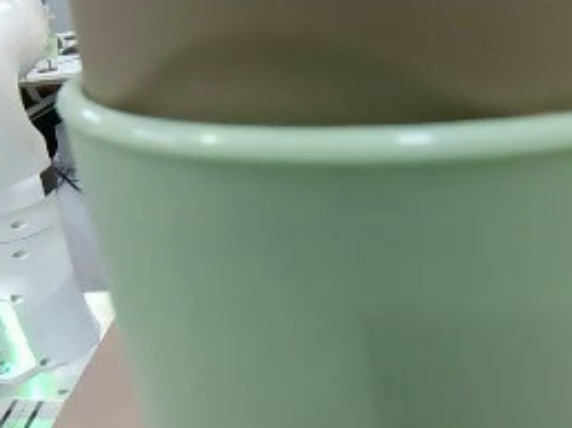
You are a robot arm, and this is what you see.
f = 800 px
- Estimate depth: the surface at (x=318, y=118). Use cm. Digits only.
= 6.1
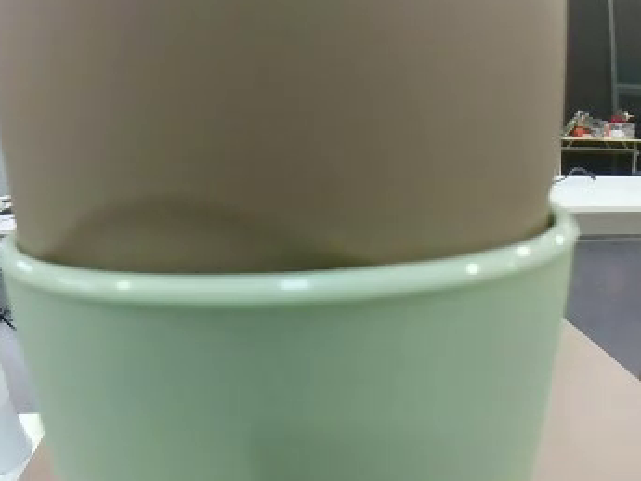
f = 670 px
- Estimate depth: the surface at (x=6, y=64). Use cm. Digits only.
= 6.5
